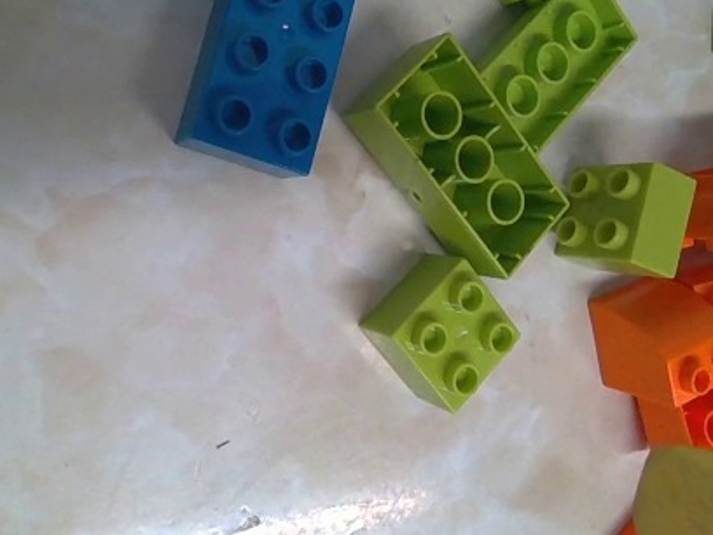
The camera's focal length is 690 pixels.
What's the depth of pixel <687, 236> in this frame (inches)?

Approximately 9.6 inches.

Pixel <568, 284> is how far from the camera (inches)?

9.5 inches.

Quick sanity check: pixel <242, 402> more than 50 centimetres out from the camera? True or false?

False

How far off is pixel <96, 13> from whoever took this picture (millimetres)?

Pixel <96, 13> sits about 162 millimetres away.

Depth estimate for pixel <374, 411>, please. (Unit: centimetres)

Depth: 21.0 centimetres.

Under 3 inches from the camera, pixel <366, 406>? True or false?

False

